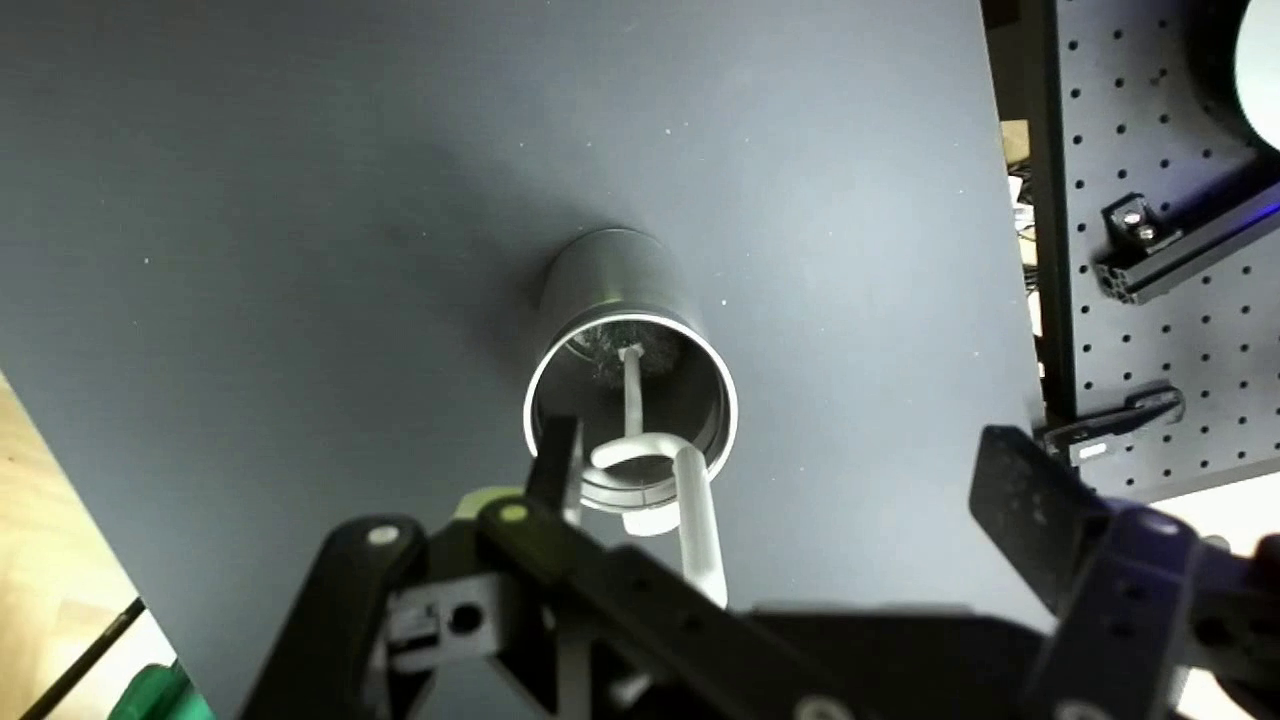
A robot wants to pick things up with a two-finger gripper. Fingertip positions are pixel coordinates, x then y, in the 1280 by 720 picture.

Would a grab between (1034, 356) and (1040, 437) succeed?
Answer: No

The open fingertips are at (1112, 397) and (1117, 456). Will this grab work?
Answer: Yes

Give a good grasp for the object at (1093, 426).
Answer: [[1101, 467], [1107, 391]]

